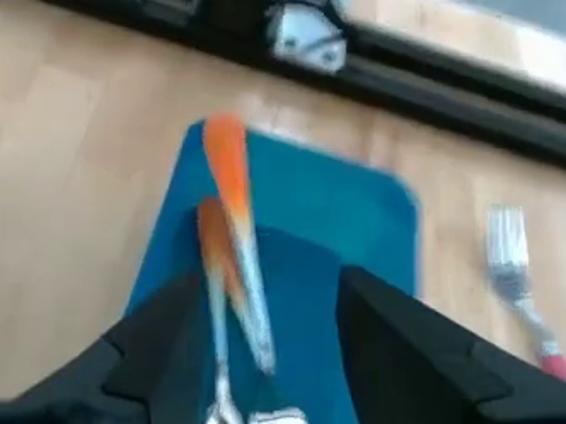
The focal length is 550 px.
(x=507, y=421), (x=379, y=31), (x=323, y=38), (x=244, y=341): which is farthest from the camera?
(x=379, y=31)

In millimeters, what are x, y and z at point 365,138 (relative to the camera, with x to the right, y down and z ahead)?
(58, -53, 414)

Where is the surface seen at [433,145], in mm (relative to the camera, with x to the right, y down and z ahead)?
(111, -50, 434)

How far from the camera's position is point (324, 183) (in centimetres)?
30.9

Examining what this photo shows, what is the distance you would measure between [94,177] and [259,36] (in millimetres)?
168

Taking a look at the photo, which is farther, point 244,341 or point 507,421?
point 244,341

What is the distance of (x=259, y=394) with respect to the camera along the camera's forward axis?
277mm

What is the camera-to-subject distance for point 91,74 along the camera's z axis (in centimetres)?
36.6

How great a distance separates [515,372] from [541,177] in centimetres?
41.9

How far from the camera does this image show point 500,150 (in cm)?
45.5

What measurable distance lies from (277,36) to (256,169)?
0.15 m

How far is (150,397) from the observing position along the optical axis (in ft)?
0.20

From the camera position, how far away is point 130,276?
292 millimetres

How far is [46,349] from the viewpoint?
0.26 metres

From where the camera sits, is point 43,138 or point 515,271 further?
point 515,271

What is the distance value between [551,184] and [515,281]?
0.363 feet

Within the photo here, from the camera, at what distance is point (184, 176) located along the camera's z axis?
0.928 ft
